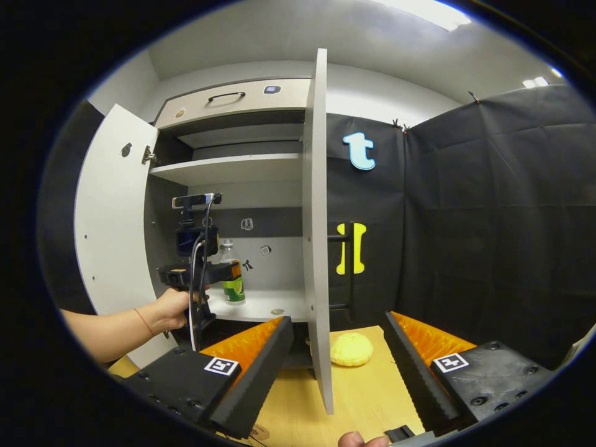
- depth of pixel (459, 136)
(a) 64.4 centimetres (b) 235.0 centimetres (c) 123.0 centimetres (d) 449.0 centimetres
- (a)
- Give me the range from the camera to pixel (260, 238).
(a) 38.4 centimetres (b) 74.8 centimetres
- (b)
- What's the depth of pixel (427, 97) in this frame?
(a) 120.1 centimetres (b) 33.7 centimetres (c) 78.6 centimetres (d) 51.5 centimetres
- (a)
- dist pixel (218, 142) to pixel (489, 210)?
(a) 112.4 centimetres (b) 172.7 centimetres
- (a)
